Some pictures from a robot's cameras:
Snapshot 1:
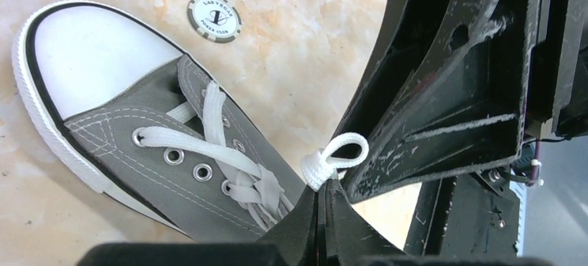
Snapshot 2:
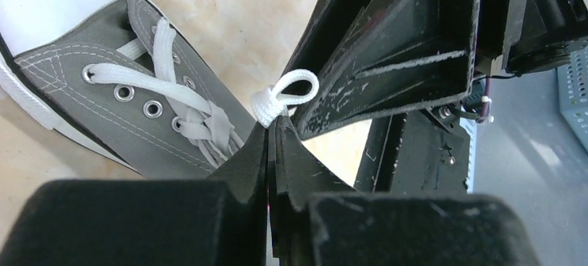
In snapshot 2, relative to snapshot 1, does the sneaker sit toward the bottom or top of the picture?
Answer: top
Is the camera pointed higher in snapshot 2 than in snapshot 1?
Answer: no
